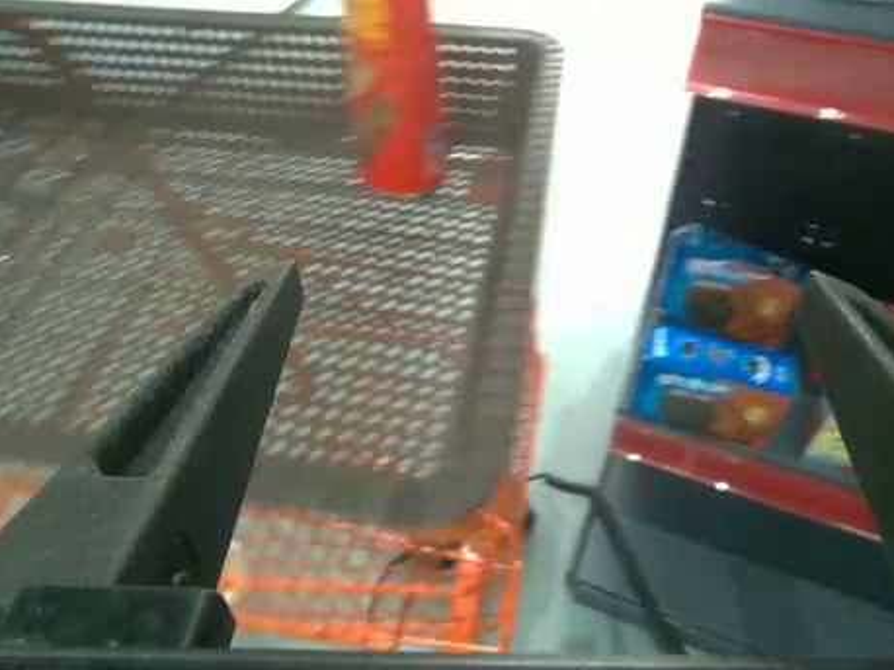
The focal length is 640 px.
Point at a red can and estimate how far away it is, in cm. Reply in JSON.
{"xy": [393, 84], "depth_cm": 36.4}
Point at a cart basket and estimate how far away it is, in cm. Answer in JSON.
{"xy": [69, 202], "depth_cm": 43.6}
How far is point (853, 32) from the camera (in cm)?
30.9
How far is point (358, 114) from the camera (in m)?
0.387
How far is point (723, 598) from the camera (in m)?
0.889
